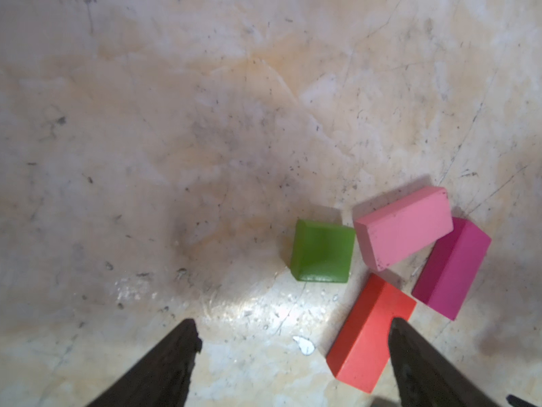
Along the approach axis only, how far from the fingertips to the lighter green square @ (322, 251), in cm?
Close to 3.5 cm.

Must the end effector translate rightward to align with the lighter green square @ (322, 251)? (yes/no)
yes

